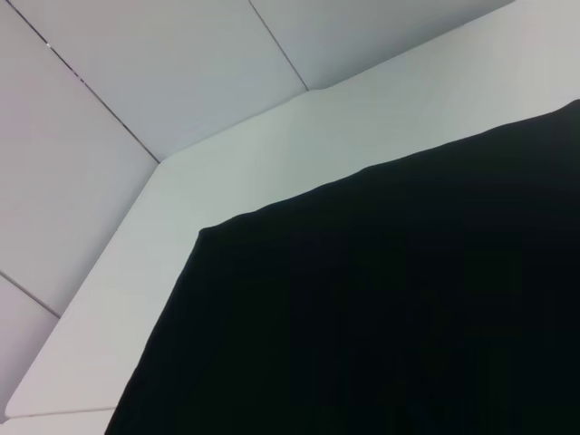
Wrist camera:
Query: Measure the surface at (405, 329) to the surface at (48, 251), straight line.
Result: It comes to 0.703 metres.
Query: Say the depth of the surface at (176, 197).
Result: Roughly 0.987 metres from the viewpoint.
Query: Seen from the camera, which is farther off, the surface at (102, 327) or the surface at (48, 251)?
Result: Looks like the surface at (48, 251).
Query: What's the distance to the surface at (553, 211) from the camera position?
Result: Depth: 0.463 metres.
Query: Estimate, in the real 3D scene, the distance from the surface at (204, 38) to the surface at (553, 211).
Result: The distance is about 0.685 metres.
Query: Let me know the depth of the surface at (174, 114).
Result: About 1.078 metres.
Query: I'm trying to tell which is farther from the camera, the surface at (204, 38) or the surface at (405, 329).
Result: The surface at (204, 38) is deeper.
